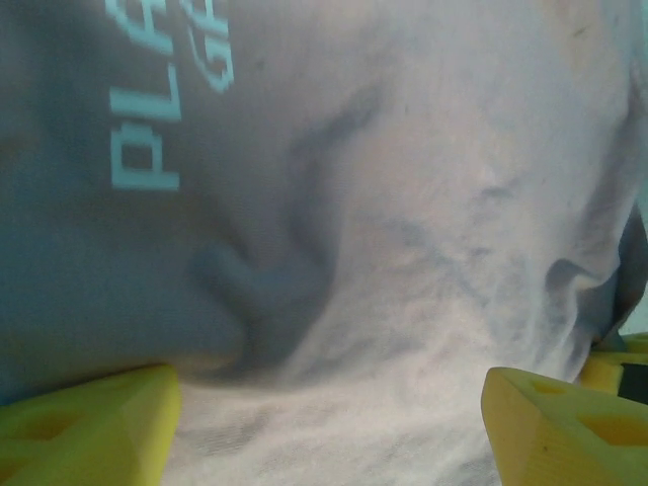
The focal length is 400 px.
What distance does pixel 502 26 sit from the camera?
0.518 feet

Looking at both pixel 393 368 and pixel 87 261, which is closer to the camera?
pixel 87 261

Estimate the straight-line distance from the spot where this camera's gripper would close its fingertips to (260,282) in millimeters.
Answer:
30

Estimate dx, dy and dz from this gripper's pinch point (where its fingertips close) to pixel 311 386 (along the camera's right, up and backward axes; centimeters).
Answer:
(-0.5, -0.6, -1.7)

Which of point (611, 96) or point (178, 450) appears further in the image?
point (611, 96)

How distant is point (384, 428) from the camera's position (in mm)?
137

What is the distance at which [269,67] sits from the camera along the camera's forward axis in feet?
0.328

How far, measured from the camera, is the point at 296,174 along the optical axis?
10.5 centimetres

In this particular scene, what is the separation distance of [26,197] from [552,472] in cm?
10.4

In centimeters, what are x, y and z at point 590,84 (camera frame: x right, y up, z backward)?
(14.5, 8.6, -21.1)

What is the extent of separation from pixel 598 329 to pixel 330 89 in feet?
0.767

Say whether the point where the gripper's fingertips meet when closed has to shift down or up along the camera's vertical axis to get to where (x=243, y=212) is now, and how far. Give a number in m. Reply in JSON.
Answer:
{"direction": "up", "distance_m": 0.042}

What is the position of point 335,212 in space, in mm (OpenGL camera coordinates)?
(3, 9, -114)

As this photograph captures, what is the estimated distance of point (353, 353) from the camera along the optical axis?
11.8 centimetres

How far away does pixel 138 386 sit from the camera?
7.8 centimetres

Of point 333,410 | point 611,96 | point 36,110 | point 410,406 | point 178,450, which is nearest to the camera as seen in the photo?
point 36,110

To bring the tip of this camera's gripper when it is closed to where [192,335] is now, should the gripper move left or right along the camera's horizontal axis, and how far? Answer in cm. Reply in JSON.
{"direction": "left", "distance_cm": 3.0}

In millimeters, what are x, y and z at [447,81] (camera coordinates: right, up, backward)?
(44, 57, -139)

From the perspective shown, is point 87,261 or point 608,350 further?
point 608,350

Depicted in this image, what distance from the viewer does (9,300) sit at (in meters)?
0.068

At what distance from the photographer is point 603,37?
21.5 cm

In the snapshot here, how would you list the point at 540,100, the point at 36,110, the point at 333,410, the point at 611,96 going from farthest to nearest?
the point at 611,96 > the point at 540,100 > the point at 333,410 > the point at 36,110

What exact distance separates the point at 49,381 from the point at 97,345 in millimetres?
10

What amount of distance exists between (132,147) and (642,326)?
37.1 centimetres

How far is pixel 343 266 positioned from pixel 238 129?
0.159ft

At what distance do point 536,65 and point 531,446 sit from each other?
167 mm

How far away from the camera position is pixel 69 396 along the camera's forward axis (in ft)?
0.241
